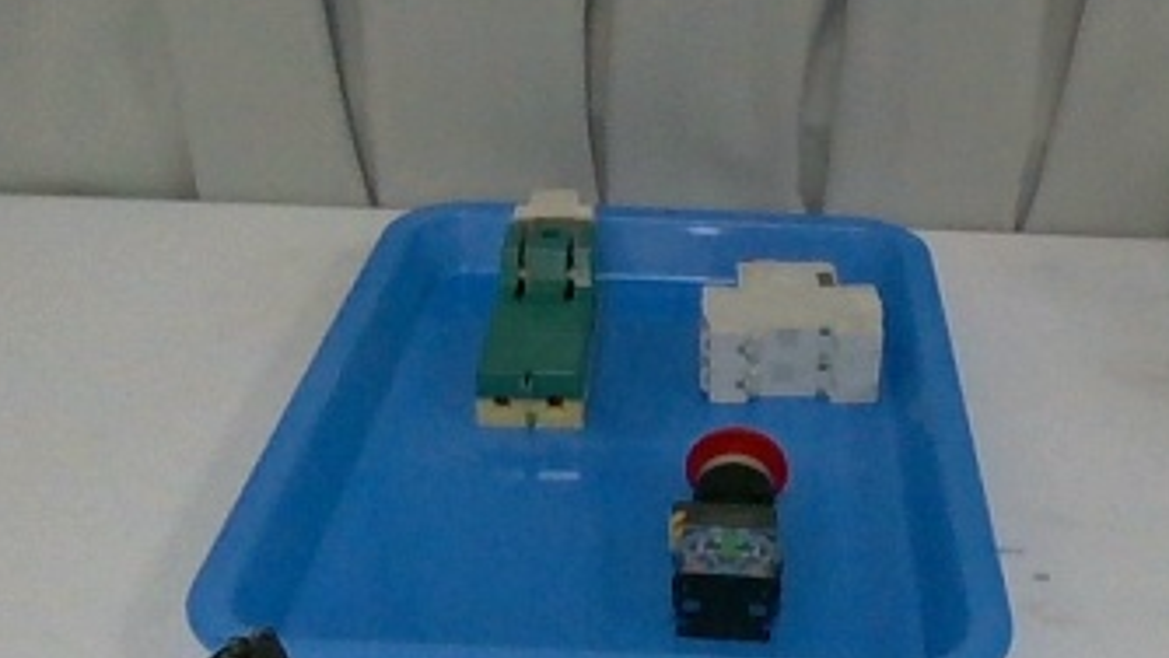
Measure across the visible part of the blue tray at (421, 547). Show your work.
Real size ≈ 26.0 cm
Edge pixels: (271, 437), (974, 469)
Size in the image = sqrt((974 - 271)^2 + (469 - 437)^2) = 704 px
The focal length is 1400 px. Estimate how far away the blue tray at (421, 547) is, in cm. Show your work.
Depth = focal length * real size / size in the image = 1400 * 26.0 / 704 = 51.7 cm
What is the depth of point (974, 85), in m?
0.698
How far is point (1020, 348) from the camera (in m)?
0.650
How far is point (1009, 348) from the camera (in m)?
0.650
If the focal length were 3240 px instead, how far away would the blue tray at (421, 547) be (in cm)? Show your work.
Depth = focal length * real size / size in the image = 3240 * 26.0 / 704 = 119.7 cm
